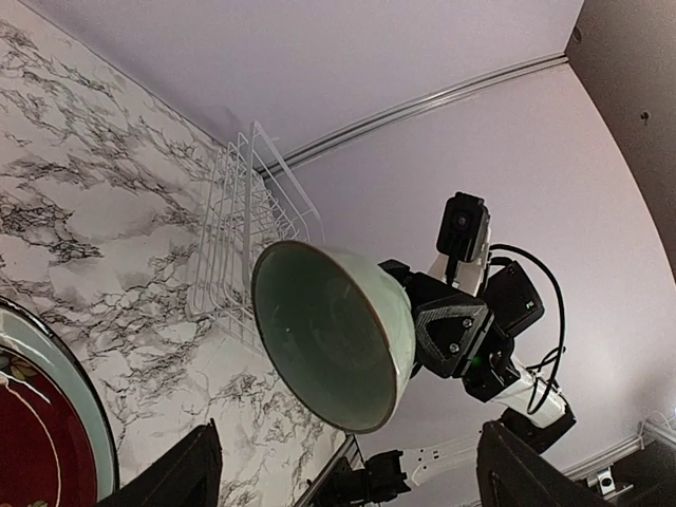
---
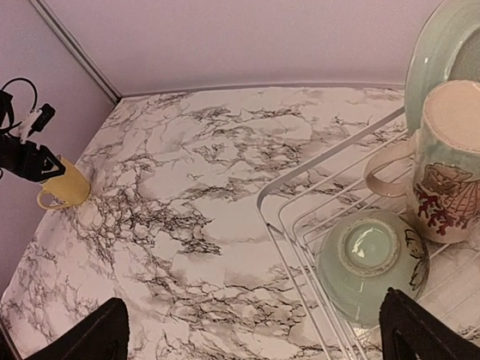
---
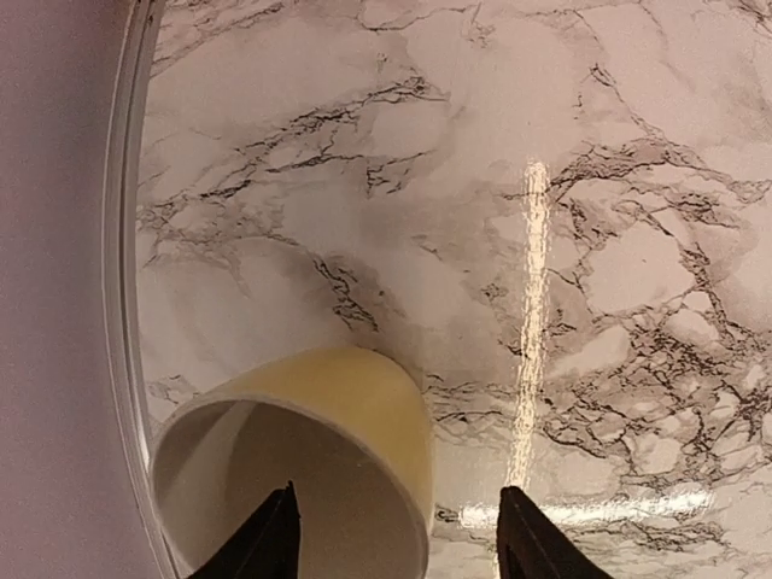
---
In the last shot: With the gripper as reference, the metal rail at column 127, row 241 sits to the left.
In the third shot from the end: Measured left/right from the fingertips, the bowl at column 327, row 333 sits 0.012 m left.
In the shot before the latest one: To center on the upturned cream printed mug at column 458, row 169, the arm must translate right.
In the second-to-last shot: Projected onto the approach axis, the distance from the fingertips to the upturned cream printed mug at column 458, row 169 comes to 0.091 m.
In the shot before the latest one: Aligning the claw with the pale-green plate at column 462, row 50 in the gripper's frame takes 0.192 m right and 0.093 m up.
